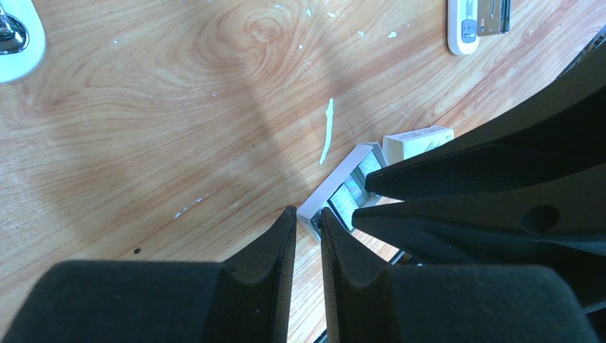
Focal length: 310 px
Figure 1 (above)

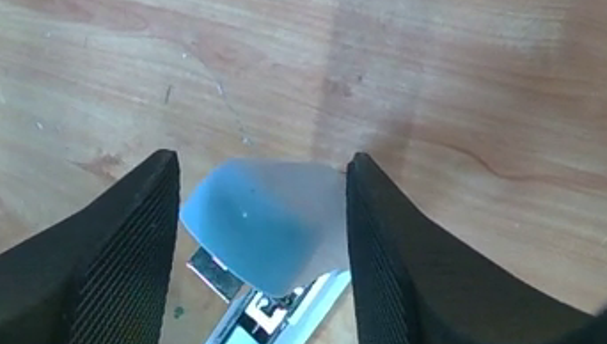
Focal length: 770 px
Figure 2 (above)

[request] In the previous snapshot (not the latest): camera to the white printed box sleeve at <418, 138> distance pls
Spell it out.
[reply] eighteen centimetres
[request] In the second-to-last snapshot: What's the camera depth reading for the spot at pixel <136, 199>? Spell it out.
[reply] eleven centimetres
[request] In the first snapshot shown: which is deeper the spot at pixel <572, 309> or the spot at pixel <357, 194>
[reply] the spot at pixel <357, 194>
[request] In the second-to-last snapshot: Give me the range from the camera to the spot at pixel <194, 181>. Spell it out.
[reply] twelve centimetres
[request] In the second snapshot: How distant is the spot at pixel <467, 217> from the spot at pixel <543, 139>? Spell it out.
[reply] four centimetres
